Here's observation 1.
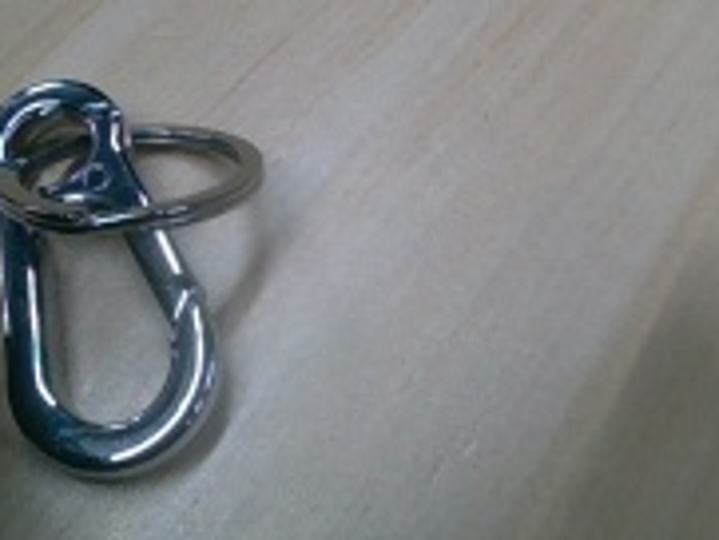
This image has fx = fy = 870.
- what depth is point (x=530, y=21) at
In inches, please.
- About 4.8 inches.
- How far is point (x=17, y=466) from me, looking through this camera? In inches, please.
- About 3.7 inches.
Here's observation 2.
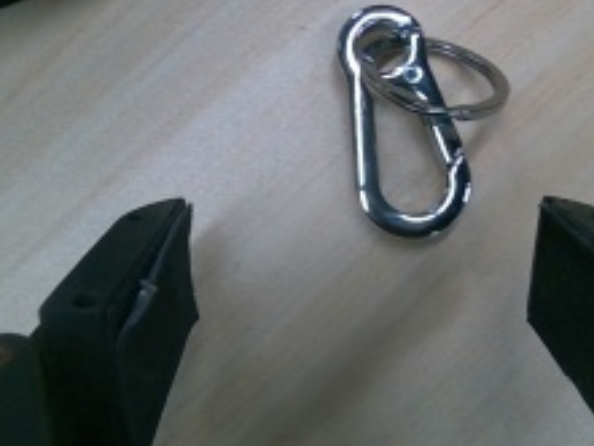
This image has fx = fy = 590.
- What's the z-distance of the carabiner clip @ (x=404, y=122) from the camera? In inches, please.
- About 4.9 inches.
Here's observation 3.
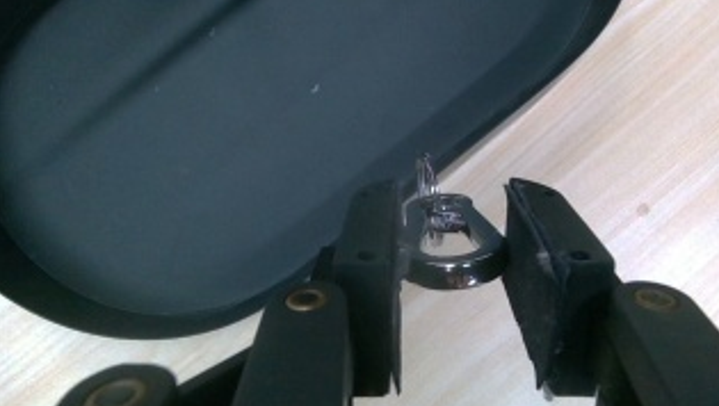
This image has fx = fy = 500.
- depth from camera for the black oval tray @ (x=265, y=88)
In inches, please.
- About 8.4 inches.
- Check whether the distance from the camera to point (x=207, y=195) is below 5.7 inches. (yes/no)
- No.
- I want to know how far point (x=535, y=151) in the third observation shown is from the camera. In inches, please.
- About 8.7 inches.
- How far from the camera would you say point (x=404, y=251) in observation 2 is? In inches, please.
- About 4.8 inches.
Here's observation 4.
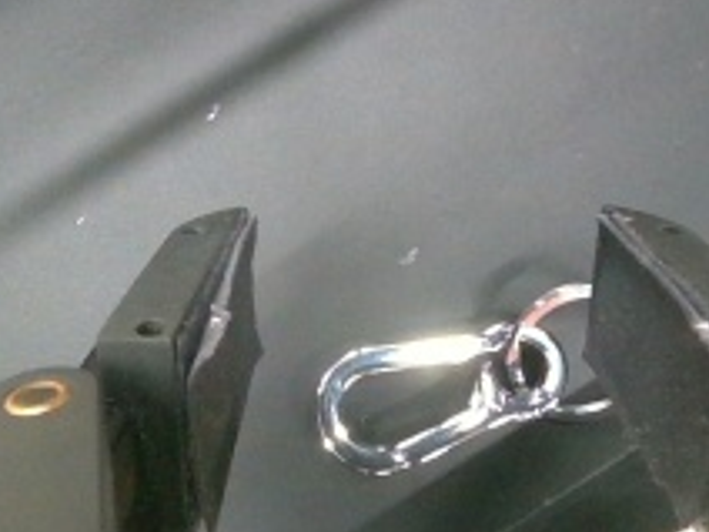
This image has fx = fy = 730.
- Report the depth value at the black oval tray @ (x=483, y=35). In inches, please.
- About 5.7 inches.
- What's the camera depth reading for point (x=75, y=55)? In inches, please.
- About 5.5 inches.
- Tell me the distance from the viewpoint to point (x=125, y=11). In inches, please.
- About 5.5 inches.
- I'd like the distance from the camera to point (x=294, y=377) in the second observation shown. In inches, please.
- About 4.6 inches.
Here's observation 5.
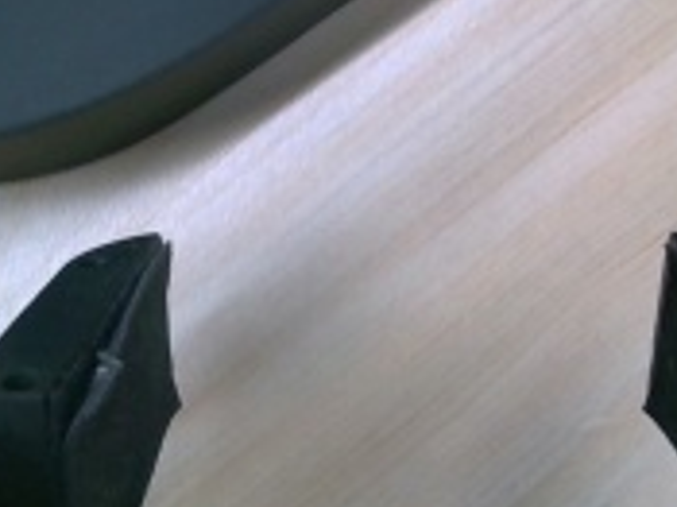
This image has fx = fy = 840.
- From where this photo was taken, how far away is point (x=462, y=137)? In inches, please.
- About 5.8 inches.
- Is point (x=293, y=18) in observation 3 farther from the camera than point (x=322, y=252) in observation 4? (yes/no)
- Yes.
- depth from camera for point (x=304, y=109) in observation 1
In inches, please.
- About 4.5 inches.
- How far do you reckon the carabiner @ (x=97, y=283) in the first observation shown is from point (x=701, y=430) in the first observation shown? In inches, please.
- About 2.8 inches.
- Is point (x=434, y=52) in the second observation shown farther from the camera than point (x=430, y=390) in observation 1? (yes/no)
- Yes.
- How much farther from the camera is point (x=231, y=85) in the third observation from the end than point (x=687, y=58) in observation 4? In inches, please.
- 2.6 inches.
